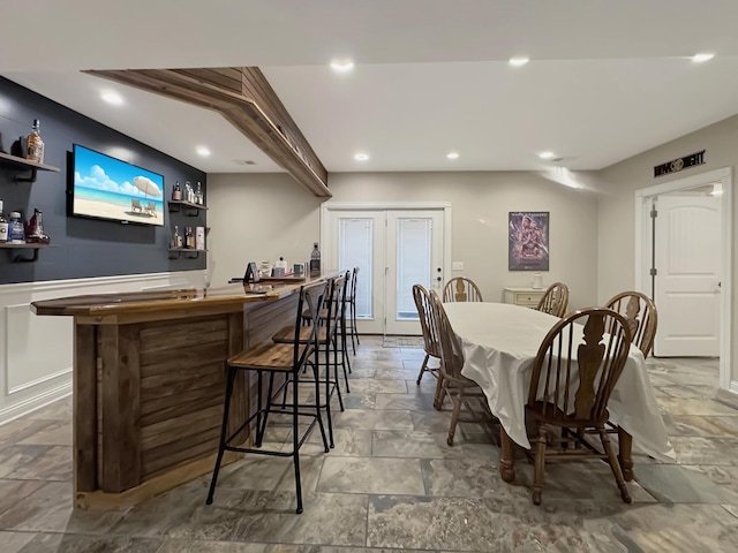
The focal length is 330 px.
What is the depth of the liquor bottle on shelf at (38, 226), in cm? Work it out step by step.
Endpoints: (37, 208), (37, 243)
Physical size ≈ 26.5 cm
Size in pixels = 243 − 208 = 35 px
Distance from the camera = focal length × physical size ÷ size in pixels = 330 × 26.5 ÷ 35 = 249.9 cm
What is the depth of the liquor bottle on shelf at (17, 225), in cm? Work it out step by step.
Endpoints: (16, 211), (16, 244)
Physical size ≈ 23.3 cm
Size in pixels = 244 − 211 = 33 px
Distance from the camera = focal length × physical size ÷ size in pixels = 330 × 23.3 ÷ 33 = 233.0 cm
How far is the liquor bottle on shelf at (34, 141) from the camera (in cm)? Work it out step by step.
Endpoints: (36, 119), (35, 162)
Physical size ≈ 32.1 cm
Size in pixels = √((36 − 35)² + (162 − 119)²) = 43 px
Distance from the camera = focal length × physical size ÷ size in pixels = 330 × 32.1 ÷ 43 = 246.3 cm
